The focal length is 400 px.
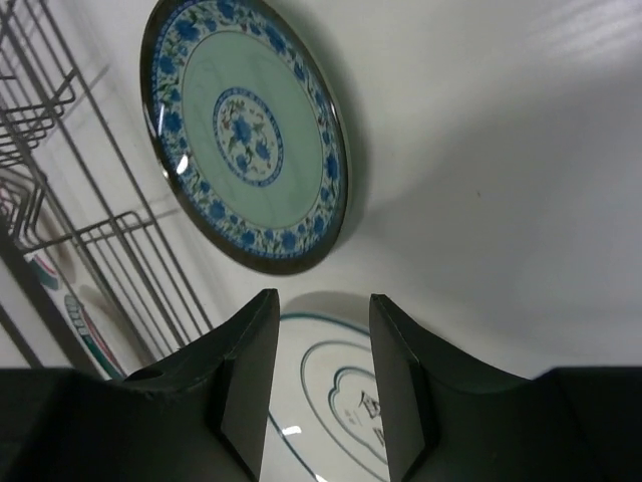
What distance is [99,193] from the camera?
36.9 cm

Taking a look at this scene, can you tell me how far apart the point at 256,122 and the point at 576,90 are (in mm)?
144

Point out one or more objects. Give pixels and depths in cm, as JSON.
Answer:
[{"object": "teal plate", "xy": [246, 136], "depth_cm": 21.5}, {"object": "white-grey plate", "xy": [331, 403], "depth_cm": 28.4}]

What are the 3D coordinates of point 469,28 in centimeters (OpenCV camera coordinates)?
(4.7, -7.2, 12.9)

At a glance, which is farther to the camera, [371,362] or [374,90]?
[371,362]

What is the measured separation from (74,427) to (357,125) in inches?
6.17

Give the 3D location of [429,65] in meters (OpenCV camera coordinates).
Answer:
(0.037, -0.065, 0.142)

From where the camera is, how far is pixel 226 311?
1.057ft

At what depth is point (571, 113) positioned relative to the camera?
12.2cm

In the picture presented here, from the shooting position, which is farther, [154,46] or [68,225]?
[68,225]

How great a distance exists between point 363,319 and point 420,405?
0.515 feet

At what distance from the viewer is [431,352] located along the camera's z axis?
0.289 feet

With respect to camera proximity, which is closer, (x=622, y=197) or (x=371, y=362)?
(x=622, y=197)

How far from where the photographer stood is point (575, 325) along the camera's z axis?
0.151 m

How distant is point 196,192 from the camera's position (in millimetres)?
260

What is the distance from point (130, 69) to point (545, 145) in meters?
0.248

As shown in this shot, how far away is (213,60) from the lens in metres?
0.206

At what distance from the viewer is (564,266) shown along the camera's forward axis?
144mm
